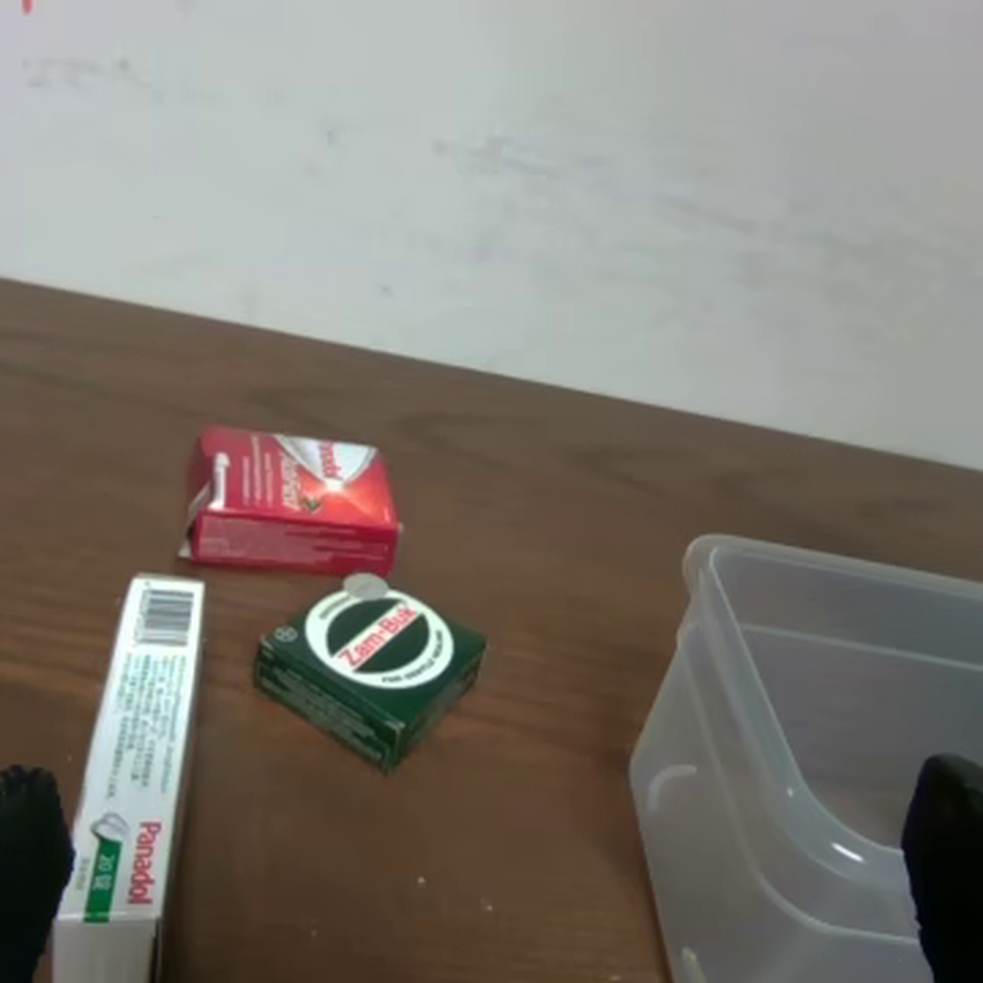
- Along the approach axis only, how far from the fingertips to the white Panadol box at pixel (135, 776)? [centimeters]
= 10.1
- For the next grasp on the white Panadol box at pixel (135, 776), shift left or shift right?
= left
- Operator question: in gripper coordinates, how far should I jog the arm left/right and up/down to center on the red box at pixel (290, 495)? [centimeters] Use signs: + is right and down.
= -7.6, 9.8
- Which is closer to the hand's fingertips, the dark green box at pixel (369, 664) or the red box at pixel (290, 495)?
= dark green box
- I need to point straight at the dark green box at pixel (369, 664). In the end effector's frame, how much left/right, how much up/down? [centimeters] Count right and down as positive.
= -3.4, 12.3
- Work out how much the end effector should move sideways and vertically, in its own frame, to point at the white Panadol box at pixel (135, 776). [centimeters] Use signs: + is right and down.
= -8.4, 9.2
